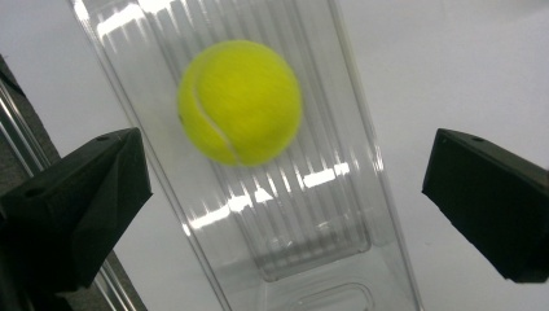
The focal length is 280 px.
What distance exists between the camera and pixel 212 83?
134 mm

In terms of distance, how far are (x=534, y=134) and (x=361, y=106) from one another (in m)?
0.129

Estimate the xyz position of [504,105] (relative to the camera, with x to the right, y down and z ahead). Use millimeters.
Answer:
(163, -36, 198)

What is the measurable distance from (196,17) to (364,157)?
0.149 metres

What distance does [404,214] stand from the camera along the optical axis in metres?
0.218

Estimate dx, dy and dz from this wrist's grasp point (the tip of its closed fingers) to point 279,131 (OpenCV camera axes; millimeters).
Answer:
(-2, -8, 40)

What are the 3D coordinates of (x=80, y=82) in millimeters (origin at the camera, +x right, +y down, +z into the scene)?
(-131, -50, 188)

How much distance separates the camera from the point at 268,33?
0.598 feet

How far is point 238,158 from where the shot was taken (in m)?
0.151

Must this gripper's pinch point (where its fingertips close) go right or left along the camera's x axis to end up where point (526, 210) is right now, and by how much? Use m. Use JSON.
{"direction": "right", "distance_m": 0.051}

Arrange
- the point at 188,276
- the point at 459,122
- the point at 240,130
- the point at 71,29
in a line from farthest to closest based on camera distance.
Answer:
the point at 188,276 → the point at 459,122 → the point at 71,29 → the point at 240,130

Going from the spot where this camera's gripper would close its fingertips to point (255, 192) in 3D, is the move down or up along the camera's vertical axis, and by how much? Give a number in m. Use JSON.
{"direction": "down", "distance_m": 0.032}

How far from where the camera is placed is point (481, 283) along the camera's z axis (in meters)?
0.235

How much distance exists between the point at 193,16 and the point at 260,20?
0.142 feet

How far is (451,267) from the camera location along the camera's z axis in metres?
0.231

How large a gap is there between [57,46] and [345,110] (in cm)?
19.6

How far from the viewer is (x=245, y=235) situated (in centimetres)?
21.9

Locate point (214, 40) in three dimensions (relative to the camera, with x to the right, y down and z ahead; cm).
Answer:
(-3.9, -7.5, 18.3)

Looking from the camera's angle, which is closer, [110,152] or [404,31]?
[110,152]

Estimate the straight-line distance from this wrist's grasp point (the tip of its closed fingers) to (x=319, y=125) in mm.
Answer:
96

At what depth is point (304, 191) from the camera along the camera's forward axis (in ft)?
0.692

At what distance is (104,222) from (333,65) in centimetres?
16.5

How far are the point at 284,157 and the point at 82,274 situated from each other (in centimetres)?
15.3

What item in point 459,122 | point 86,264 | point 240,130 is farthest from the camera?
point 459,122

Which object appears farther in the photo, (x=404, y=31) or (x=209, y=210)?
(x=209, y=210)

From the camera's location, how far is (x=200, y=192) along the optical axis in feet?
0.686
